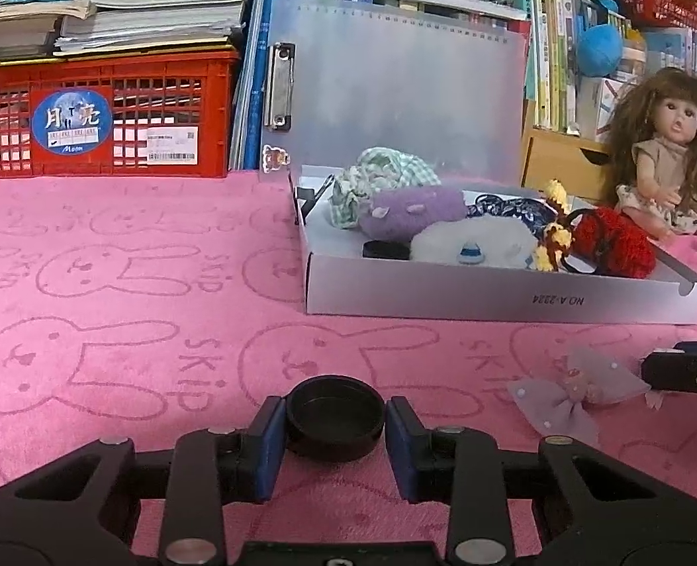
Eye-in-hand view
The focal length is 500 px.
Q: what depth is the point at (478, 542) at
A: 62 mm or so.
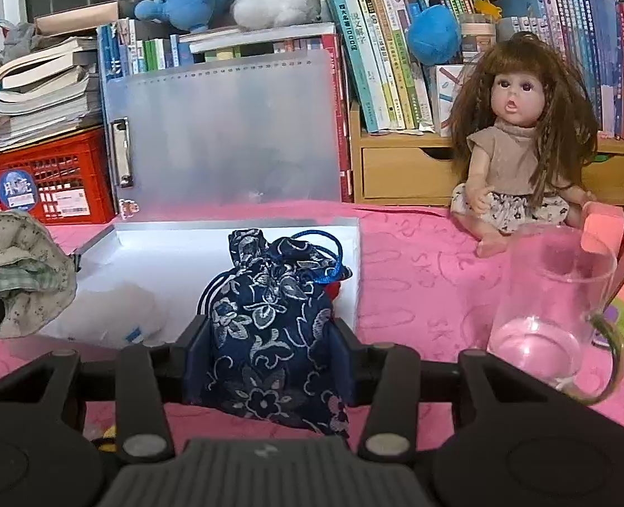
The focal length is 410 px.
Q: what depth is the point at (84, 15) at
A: 480 mm or so.
